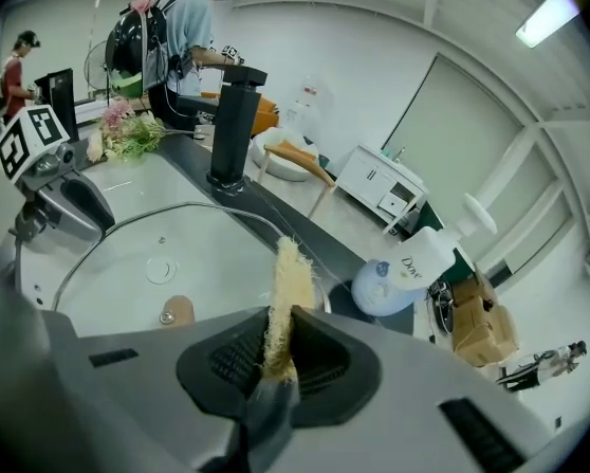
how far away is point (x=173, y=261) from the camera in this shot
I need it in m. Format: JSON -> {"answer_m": 0.162}
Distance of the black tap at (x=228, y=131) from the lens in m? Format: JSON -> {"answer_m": 0.186}
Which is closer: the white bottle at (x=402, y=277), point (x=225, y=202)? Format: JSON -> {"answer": "white bottle at (x=402, y=277)"}
